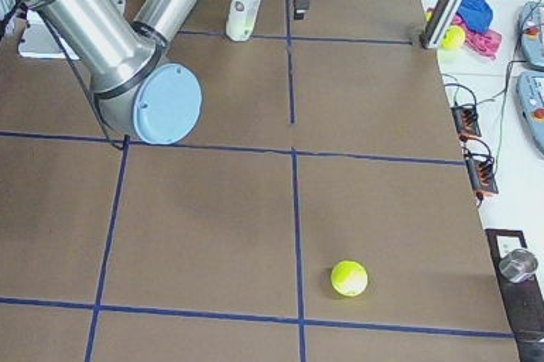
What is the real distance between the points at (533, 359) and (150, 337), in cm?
76.0
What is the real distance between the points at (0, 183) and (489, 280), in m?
1.065
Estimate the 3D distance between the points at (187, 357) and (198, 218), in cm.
29.2
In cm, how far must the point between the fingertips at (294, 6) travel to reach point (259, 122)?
29.9
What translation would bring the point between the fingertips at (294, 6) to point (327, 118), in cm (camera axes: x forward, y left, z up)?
18.8, -11.7, -22.3
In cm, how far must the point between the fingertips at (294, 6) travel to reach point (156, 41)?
38.2
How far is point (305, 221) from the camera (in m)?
1.135
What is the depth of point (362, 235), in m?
1.116
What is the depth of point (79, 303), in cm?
102.8
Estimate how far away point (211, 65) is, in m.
1.407
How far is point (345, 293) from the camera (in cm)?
101.4
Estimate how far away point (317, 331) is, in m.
0.995
